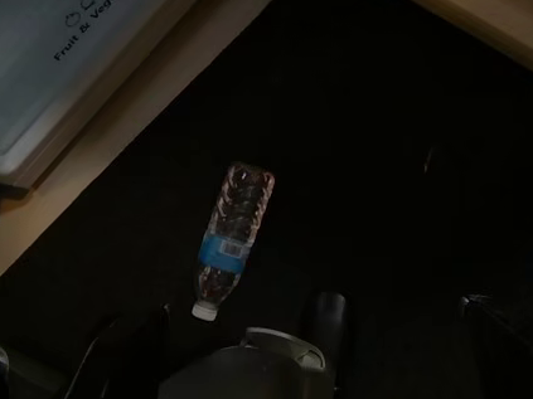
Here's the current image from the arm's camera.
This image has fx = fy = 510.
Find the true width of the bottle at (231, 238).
6 cm

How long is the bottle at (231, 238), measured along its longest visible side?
20 cm

